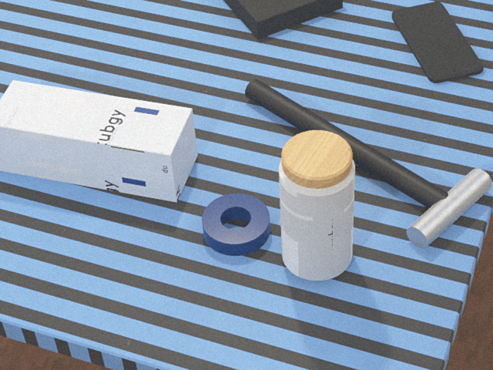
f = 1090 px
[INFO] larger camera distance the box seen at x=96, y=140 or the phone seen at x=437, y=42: The phone.
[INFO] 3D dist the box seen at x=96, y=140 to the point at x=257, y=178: 180 mm.
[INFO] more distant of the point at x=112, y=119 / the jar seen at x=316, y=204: The point at x=112, y=119.
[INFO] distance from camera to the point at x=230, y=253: 1111 mm.
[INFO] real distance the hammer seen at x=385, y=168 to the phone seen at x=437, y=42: 240 mm.
